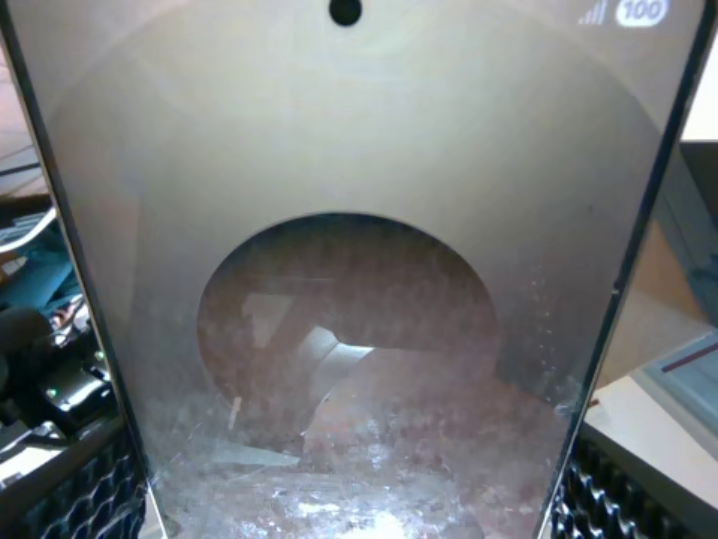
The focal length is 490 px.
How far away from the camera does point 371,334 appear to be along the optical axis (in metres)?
0.077

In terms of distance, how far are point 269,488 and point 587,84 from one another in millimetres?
85

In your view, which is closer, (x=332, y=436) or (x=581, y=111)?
(x=581, y=111)

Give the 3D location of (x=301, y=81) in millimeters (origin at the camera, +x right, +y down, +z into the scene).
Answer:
(-7, -23, 60)

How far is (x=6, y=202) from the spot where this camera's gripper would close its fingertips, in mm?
535

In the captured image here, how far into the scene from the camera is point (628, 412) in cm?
230.3

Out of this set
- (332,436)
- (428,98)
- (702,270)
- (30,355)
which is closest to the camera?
(428,98)

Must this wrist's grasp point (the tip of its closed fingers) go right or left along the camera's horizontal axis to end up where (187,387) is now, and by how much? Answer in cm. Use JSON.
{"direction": "left", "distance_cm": 2.7}

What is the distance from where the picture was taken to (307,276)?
73mm

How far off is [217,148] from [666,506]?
0.077 metres

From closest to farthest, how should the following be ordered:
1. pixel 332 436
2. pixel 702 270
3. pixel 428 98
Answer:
pixel 428 98 → pixel 332 436 → pixel 702 270

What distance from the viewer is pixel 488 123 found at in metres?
0.062

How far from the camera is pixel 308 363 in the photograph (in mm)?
79

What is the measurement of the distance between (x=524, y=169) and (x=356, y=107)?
0.024 metres

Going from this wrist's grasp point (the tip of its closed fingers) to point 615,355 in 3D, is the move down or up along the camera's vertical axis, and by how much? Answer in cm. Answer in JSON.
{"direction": "down", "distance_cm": 12.9}

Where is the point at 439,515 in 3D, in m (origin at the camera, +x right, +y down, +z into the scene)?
(0.016, 0.048, 0.094)

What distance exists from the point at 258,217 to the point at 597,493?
73 millimetres

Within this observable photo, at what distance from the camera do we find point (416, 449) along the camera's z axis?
8.7cm

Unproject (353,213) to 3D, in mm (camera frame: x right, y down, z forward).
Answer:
(-1, -8, 68)

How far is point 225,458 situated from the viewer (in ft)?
0.291

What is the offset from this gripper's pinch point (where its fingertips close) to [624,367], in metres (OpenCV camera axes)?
(0.506, 0.152, 0.828)

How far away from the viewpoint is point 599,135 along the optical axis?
0.063 m

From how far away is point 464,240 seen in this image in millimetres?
70

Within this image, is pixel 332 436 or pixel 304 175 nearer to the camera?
pixel 304 175

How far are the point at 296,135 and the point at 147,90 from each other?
0.065 ft

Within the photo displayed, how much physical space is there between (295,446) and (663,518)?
2.25 inches

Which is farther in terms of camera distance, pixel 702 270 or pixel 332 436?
pixel 702 270
